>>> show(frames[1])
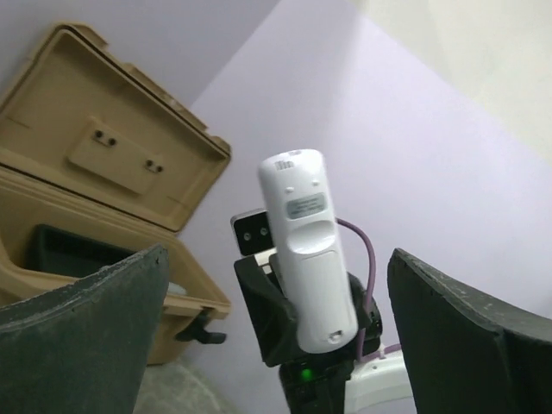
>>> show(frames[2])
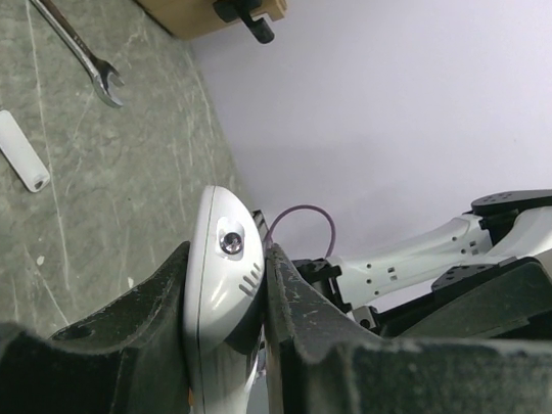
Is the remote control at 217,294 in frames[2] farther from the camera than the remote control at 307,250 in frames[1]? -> no
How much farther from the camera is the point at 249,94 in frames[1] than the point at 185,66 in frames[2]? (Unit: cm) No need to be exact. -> 21
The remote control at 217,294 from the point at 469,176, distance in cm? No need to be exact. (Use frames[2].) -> 75
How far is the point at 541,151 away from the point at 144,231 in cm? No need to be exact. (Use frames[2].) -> 66
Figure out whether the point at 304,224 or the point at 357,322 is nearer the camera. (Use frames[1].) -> point at 304,224
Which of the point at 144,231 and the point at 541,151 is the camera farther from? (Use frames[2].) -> point at 541,151
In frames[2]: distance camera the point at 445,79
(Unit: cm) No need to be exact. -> 73
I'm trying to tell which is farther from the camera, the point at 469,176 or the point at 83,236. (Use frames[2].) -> point at 469,176
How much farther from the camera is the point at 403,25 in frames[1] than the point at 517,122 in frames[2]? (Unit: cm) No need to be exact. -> 17
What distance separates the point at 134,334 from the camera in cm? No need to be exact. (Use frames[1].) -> 12
